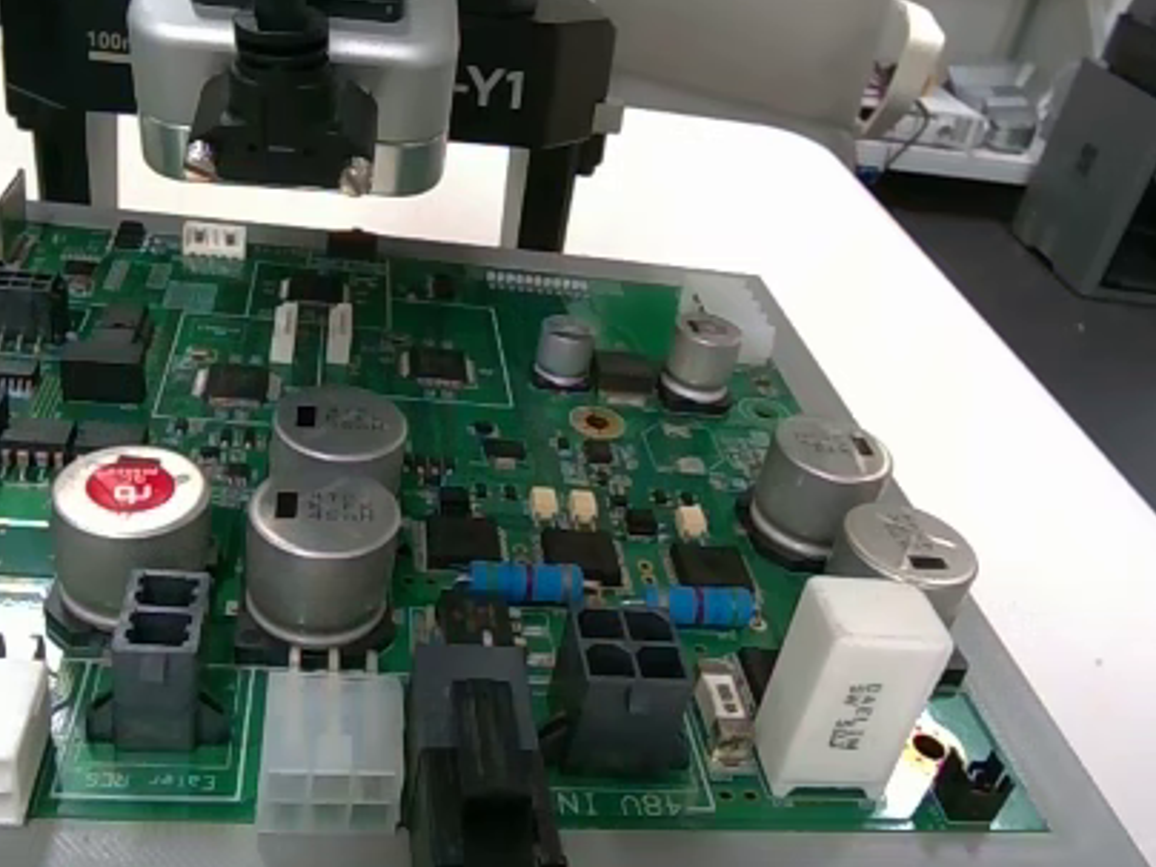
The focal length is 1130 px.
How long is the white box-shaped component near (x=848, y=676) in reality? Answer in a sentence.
My estimate is 0.024 metres.
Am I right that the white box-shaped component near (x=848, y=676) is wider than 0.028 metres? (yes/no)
No.
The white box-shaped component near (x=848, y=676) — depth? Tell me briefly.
0.116 metres or so.
